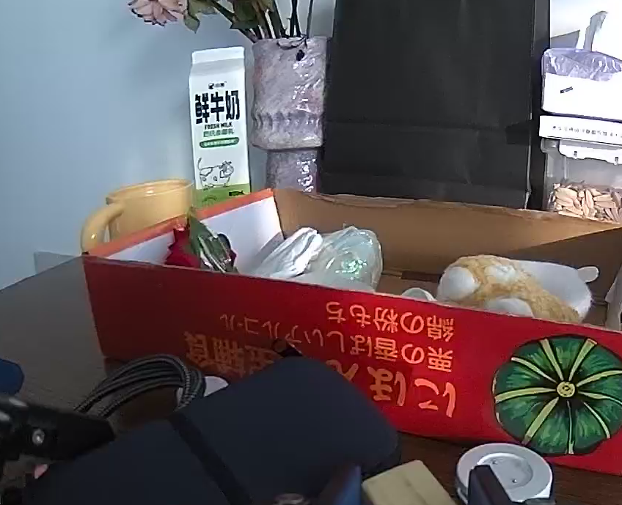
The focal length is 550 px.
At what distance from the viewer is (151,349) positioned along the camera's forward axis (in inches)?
12.63

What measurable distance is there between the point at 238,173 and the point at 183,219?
0.311 metres

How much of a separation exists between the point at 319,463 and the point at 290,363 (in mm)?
54

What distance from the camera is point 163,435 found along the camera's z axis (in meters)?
0.182

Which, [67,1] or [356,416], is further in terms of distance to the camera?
[67,1]

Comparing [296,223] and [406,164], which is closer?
[296,223]

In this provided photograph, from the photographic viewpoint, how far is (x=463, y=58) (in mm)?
572

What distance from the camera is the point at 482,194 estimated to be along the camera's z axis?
0.587 metres

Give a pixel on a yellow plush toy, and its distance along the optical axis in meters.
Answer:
[510,289], 0.286 meters

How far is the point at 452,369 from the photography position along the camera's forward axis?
225 mm

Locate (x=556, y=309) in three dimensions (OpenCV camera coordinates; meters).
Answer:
(0.125, 0.027, 0.260)

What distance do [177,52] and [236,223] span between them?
60.5cm

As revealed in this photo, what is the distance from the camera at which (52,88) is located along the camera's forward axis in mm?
1164

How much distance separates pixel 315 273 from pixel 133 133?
2.678ft

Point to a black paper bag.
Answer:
[436, 77]

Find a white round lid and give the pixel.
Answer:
(506,469)

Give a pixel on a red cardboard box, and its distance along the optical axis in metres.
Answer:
(385, 363), 0.240 metres

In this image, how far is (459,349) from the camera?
0.722 feet

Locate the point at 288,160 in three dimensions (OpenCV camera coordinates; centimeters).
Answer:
(-3.2, -12.2, 72.4)

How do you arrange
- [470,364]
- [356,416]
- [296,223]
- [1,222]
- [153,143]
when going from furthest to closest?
[1,222] > [153,143] > [296,223] > [470,364] > [356,416]

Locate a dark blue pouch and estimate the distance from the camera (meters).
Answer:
[238,458], 0.174 meters

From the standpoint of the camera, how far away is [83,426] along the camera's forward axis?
0.187 meters
